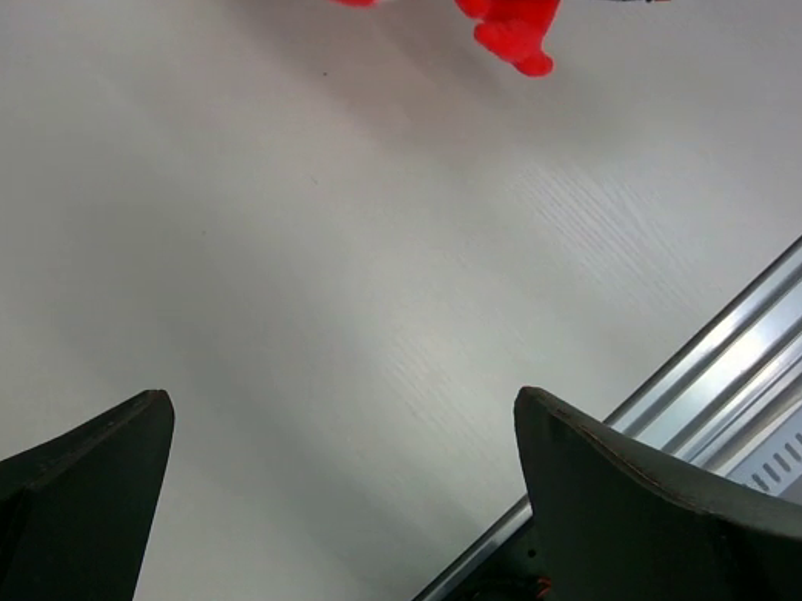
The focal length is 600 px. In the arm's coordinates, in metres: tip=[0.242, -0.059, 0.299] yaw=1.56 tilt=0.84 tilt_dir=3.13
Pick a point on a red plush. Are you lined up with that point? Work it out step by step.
Red plush: at (511, 22)
Where the gripper would land if lowered vertically: (346, 342)
Error right in the picture ~ 0.091 m
Error up in the picture ~ 0.178 m
Picture right, in the arm's axes = (cos(yaw), sin(yaw)) = (cos(1.56), sin(1.56)) = (0.011, 1.000)
Picture up, in the arm's axes = (-sin(yaw), cos(yaw)) = (-1.000, 0.011)
Move = error right * picture right + error up * picture up = 0.091 * (0.011, 1.000) + 0.178 * (-1.000, 0.011) = (-0.177, 0.093) m
New position = tip + move = (0.242, -0.059) + (-0.177, 0.093) = (0.065, 0.034) m
Distance to move = sqrt((-0.177)**2 + 0.093**2) = 0.200 m
Lined up (within 0.02 m)? 0.200 >= 0.02, so no
